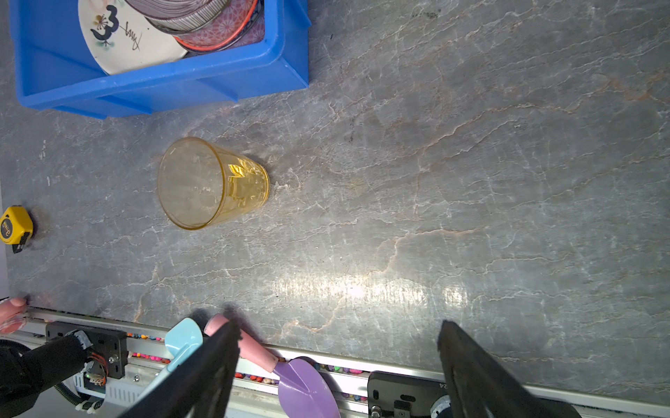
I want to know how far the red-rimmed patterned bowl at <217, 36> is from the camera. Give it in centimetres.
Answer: About 20.0 centimetres
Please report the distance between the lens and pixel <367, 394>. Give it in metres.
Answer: About 0.265 metres
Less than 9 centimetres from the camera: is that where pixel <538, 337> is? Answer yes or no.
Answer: No
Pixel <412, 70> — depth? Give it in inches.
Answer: About 9.9 inches
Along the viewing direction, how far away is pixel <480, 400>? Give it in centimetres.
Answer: About 7.0 centimetres
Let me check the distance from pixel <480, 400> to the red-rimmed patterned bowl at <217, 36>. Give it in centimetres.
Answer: About 27.1 centimetres
